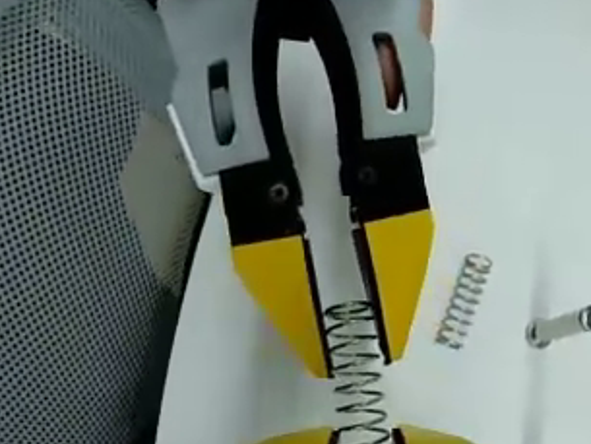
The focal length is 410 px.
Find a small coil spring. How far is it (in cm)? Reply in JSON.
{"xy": [475, 268], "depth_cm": 21.9}
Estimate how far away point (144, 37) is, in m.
0.19
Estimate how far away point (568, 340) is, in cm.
21.1
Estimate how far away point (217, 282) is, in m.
0.22
